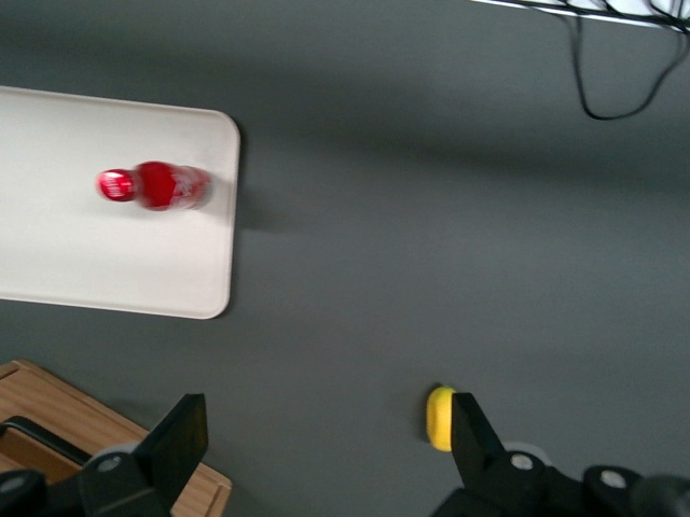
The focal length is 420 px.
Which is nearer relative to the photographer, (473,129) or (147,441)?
(147,441)

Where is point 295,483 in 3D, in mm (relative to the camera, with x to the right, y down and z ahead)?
(-78, 323, 595)

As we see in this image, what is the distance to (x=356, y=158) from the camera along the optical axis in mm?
532

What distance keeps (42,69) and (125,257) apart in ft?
0.82

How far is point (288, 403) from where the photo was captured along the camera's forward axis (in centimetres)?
57.7

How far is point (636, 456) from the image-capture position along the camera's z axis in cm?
60.1

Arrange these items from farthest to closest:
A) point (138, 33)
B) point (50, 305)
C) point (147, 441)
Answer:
point (50, 305)
point (138, 33)
point (147, 441)

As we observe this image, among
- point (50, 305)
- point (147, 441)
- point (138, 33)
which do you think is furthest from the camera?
point (50, 305)

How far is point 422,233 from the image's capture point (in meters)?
0.55

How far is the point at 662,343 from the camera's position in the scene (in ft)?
1.89

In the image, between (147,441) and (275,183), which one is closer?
(147,441)

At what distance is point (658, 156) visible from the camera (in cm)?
54.0

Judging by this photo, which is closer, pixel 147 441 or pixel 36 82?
pixel 147 441

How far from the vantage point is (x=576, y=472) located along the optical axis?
60.2 centimetres

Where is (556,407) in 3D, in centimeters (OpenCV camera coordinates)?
(29.4, 21.2, 58.7)

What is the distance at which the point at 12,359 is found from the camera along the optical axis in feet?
1.84

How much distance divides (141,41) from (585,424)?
78.7 cm

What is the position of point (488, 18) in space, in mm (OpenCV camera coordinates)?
(172, -299, 511)

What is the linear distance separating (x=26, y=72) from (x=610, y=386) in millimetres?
875

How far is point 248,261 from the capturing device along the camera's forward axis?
0.55 m

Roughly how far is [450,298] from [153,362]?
413 mm

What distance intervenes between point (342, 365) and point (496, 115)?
0.39 m

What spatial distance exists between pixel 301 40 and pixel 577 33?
34.6 cm
